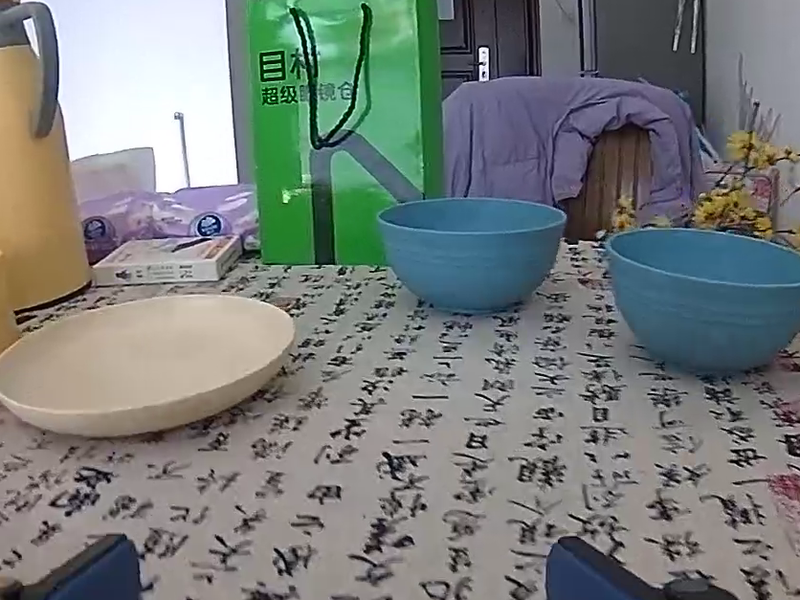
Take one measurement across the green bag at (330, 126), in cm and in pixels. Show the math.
True size ≈ 17.9 cm
Endpoints: (252, 131), (442, 121)
Size in pixels = sqrt((442 - 252)^2 + (131 - 121)^2) = 190 px
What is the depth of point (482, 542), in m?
0.276
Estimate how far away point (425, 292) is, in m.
0.515
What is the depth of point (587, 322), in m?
0.496
